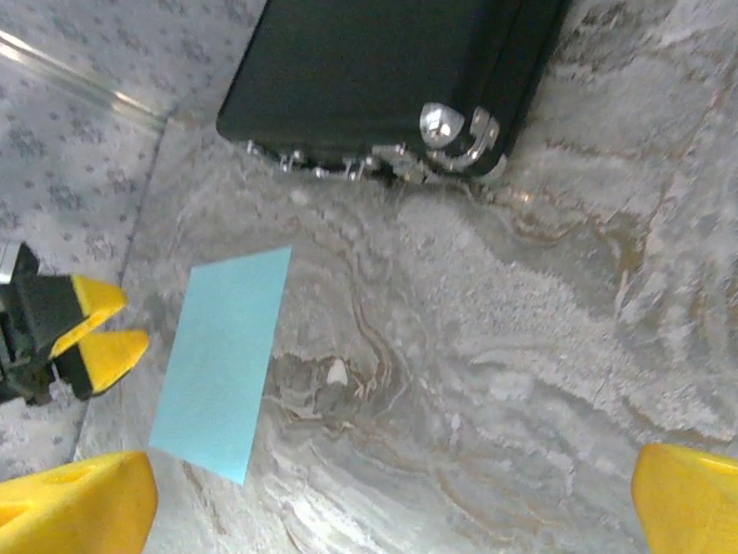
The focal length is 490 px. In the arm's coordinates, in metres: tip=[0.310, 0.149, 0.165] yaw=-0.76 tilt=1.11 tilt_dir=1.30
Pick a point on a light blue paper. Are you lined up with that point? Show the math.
Light blue paper: pixel (205, 420)
Spot straight below the gripper: (653, 497)
Gap right in the picture ≈ -0.364 m
Gap up in the picture ≈ 0.084 m
Picture right, in the arm's axes = (cos(yaw), sin(yaw)) = (cos(-0.76), sin(-0.76)) = (0.725, -0.689)
Picture up, in the arm's axes = (-sin(yaw), cos(yaw)) = (0.689, 0.725)
Move = gap right × picture right + gap up × picture up = -0.364 × (0.725, -0.689) + 0.084 × (0.689, 0.725) = (-0.206, 0.312) m
New position = tip + move = (0.310, 0.149) + (-0.206, 0.312) = (0.104, 0.461) m
Length of the move = √((-0.206)² + 0.312²) = 0.374 m
Lined up (within 0.02 m)? 0.374 ≥ 0.02, so no
